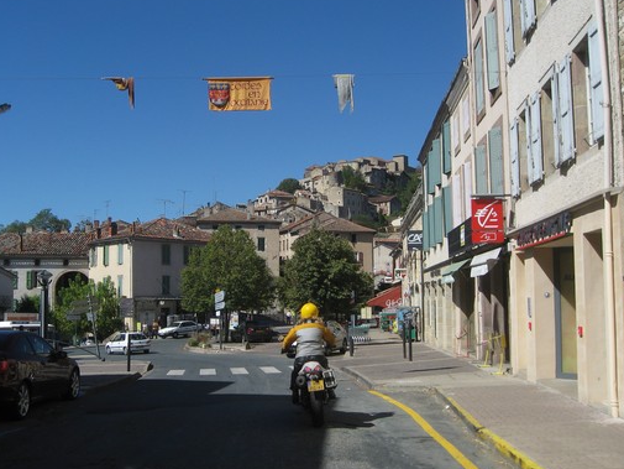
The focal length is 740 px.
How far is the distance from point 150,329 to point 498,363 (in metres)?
57.0

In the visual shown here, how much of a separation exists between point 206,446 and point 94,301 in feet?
67.0

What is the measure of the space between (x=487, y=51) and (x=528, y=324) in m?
6.93

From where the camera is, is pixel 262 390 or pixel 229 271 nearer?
pixel 262 390

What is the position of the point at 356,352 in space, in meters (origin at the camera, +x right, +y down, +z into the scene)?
(1.97, 5.21, 32.66)

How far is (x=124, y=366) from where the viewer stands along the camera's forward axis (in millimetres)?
26411

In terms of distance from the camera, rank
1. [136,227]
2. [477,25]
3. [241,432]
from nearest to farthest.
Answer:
[241,432] < [477,25] < [136,227]

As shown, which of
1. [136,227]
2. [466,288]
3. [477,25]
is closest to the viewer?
[477,25]

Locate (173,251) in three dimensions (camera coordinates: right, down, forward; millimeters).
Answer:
(-14441, 1808, 76558)

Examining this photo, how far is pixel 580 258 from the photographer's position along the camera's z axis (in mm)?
10944

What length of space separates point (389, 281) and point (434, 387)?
186ft

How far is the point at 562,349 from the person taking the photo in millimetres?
13960

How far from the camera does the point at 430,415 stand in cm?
1122

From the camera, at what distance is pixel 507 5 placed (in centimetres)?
1575

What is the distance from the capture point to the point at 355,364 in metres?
24.1

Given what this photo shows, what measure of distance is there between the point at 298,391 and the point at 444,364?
11160mm

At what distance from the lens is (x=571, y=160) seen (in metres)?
11.5

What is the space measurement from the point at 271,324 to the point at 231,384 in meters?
33.4

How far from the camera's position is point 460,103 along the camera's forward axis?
2313 cm

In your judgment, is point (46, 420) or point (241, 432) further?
point (46, 420)

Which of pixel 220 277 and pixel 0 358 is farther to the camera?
pixel 220 277

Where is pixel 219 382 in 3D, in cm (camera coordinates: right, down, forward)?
(-241, 385, 1904)

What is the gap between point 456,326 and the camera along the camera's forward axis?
26070mm
